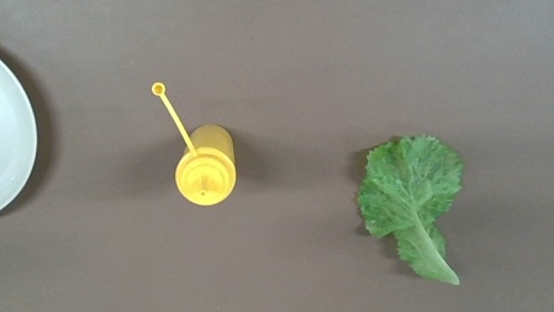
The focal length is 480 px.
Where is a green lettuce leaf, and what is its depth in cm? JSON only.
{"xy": [410, 185], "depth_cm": 50.8}
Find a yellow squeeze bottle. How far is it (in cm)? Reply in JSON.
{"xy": [205, 169], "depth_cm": 36.6}
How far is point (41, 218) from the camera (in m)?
0.530
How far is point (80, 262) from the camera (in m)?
0.543
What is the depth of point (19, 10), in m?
0.479
